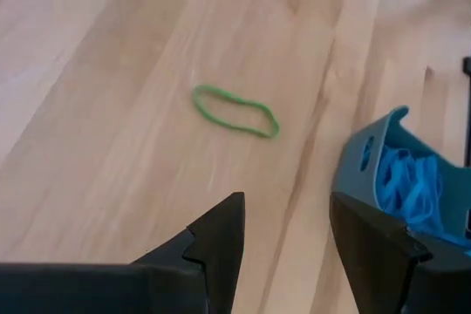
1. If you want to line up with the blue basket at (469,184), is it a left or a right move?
right
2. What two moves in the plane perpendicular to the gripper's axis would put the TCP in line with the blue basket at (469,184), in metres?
right: 0.201, down: 0.065
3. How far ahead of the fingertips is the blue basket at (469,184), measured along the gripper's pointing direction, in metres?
0.164
